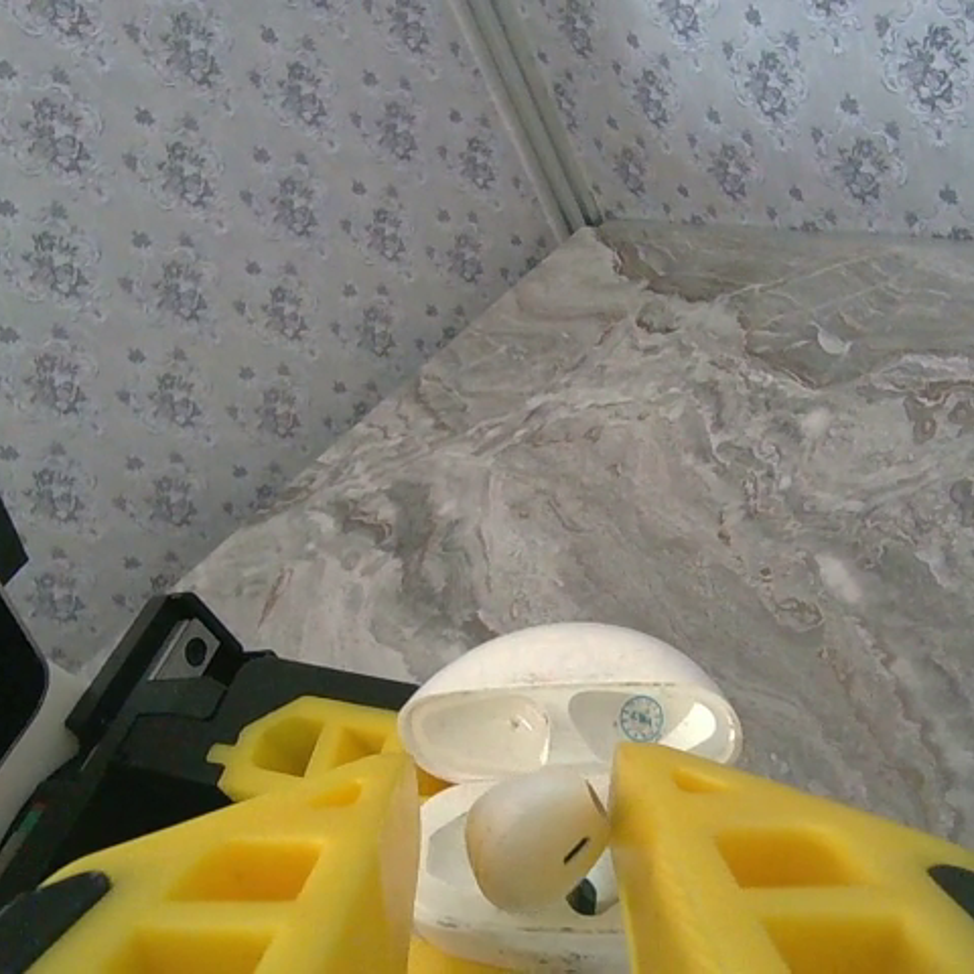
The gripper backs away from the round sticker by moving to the left.
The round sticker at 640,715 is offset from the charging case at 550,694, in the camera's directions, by 1.2 centimeters to the right, 0.3 centimeters down and 0.0 centimeters back.
